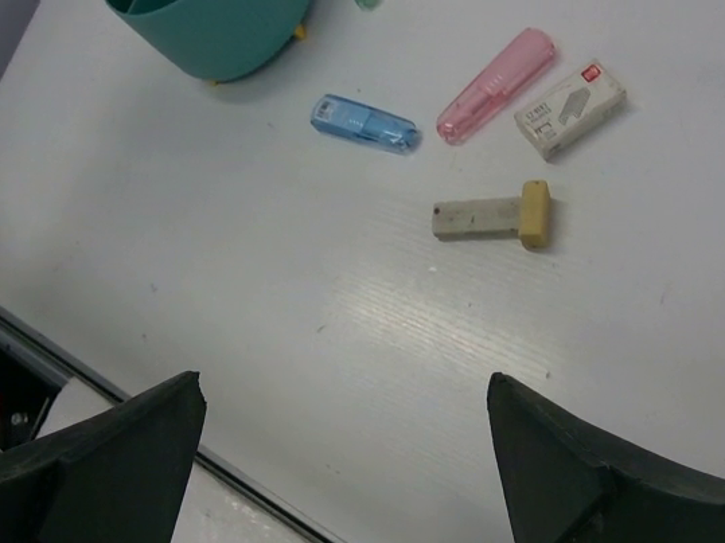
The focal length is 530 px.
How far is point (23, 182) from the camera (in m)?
0.543
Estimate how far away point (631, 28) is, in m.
0.309
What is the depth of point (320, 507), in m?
0.320
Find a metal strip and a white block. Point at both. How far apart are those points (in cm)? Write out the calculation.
Metal strip: pixel (326, 539), depth: about 31.4 cm
White block: pixel (569, 108), depth: about 29.8 cm
Difference in the image plane: about 28.8 cm
Depth difference = 31.4 - 29.8 = 1.6 cm
Straight-line distance = sqrt(difference in the image plane^2 + depth difference^2) = sqrt(28.8^2 + 1.6^2) = 28.8 cm
